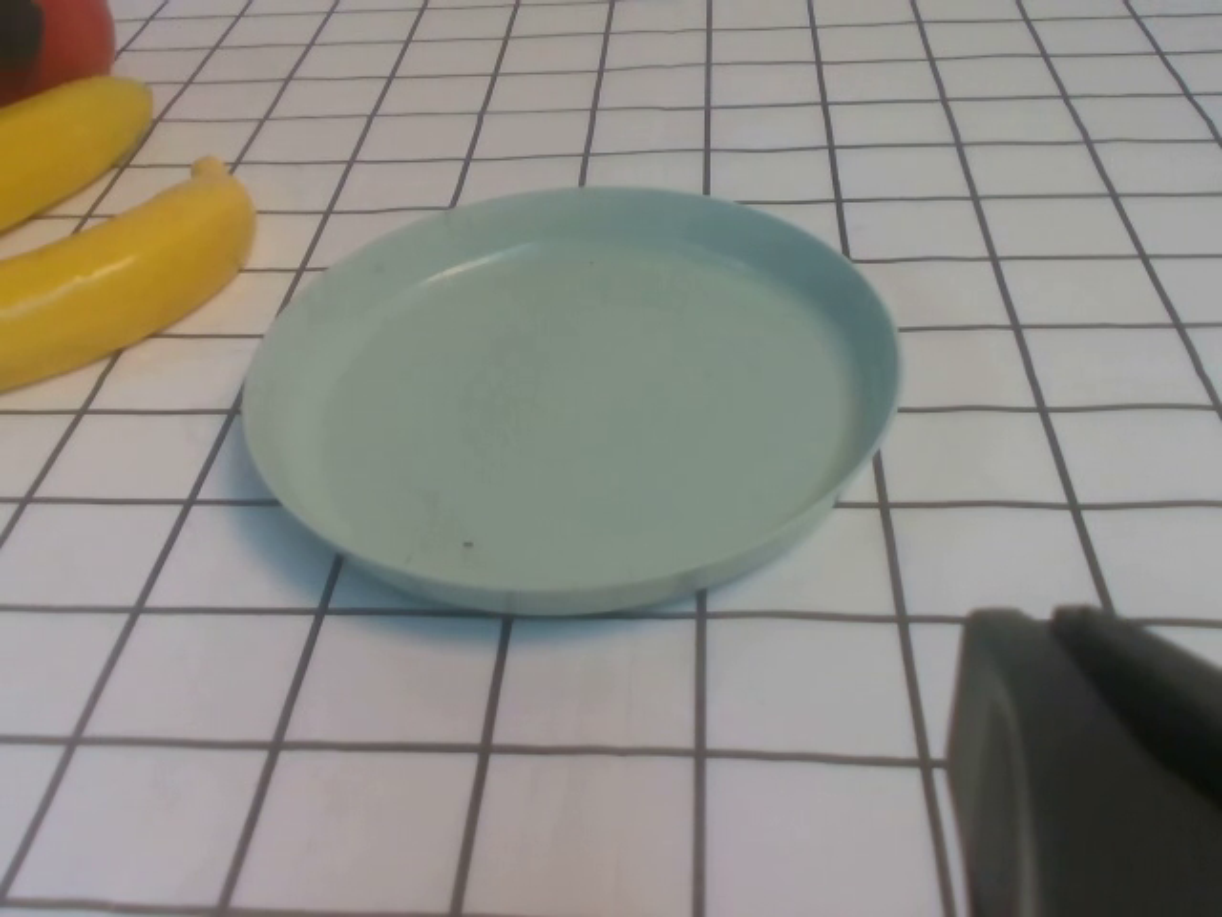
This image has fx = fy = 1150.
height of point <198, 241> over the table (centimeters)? Measured up from the table, point <198, 241> is at 2.6 cm.
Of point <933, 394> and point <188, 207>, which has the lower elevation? The one that's lower is point <933, 394>.
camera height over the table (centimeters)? The camera is 23.3 cm above the table.
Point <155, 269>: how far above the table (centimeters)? Measured up from the table, point <155, 269> is at 2.7 cm.
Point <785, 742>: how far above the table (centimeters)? Measured up from the table, point <785, 742> is at 0.0 cm.
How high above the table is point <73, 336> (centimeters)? Relative to the table, the height of point <73, 336> is 1.9 cm.
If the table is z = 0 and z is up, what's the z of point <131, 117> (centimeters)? Point <131, 117> is 1.8 cm above the table.
